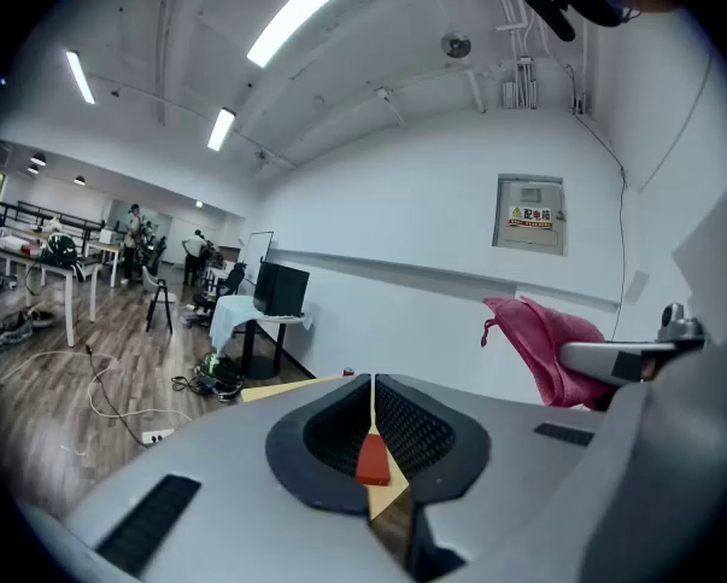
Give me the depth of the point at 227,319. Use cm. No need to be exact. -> 143 centimetres
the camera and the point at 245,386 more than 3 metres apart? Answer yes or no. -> no
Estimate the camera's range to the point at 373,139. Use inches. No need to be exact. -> 71 inches
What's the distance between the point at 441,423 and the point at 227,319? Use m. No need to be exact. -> 1.87 metres
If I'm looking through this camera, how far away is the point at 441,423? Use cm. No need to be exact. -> 6 centimetres
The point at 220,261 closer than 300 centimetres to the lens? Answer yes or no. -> no
